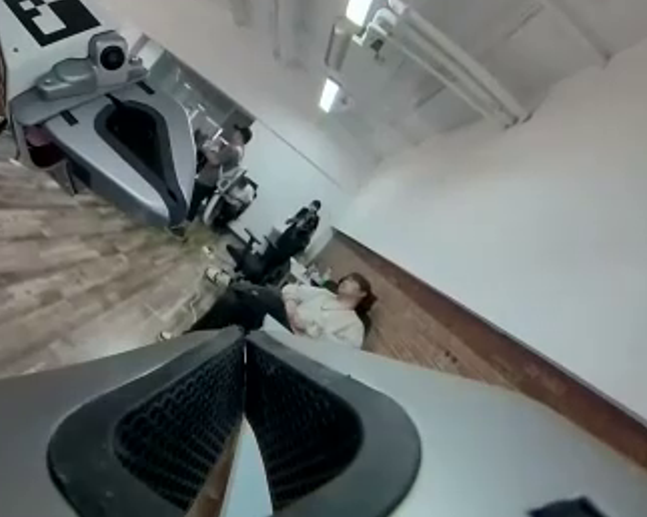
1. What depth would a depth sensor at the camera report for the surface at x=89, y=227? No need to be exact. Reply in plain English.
The scene depth at the surface at x=89, y=227 is 2.1 m.
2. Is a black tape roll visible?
no
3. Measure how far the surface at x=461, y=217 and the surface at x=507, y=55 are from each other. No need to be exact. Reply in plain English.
From the surface at x=461, y=217 to the surface at x=507, y=55 it is 1.4 m.
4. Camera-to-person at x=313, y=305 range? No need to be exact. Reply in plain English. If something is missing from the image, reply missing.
Measured from the camera, the person at x=313, y=305 is 2.3 m away.
